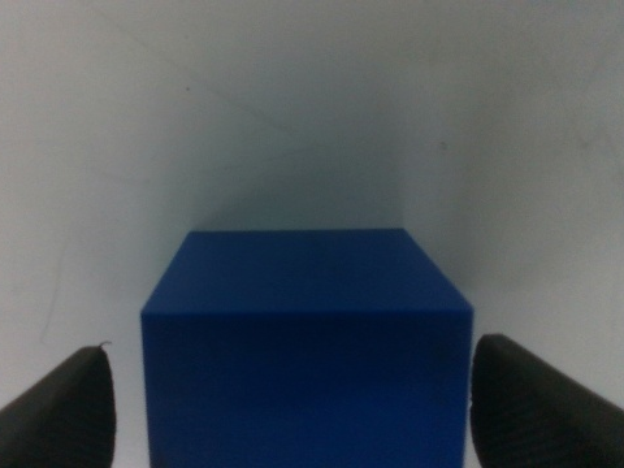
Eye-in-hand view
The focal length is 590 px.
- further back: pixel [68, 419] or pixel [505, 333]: Pixel [505, 333].
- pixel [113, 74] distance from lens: 13.1 cm.
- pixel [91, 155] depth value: 13.6 cm.
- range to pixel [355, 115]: 13.9 cm.
